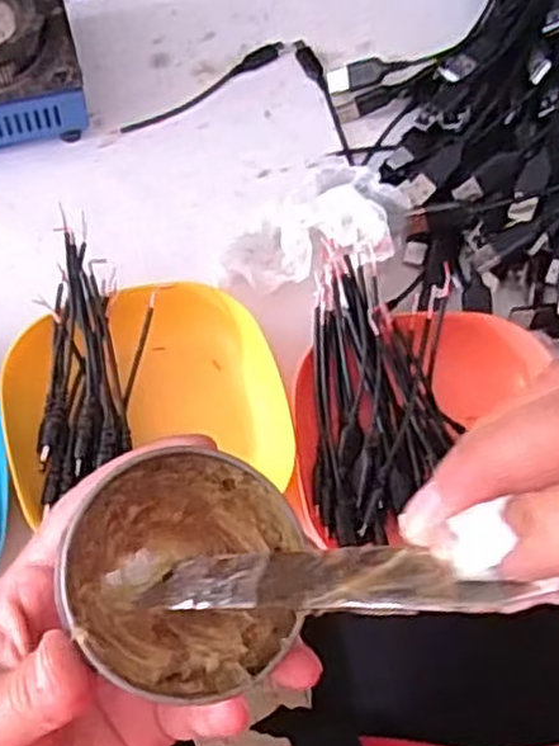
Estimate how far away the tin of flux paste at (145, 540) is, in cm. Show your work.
Edge pixels: (183, 439), (183, 705)
Real span ≈ 7.0 cm
Apparent span = 705 - 439 = 266 px
Focal length ≈ 840 px
Depth = focal length · real span / apparent span = 840 · 7.0 / 266 = 22.1 cm
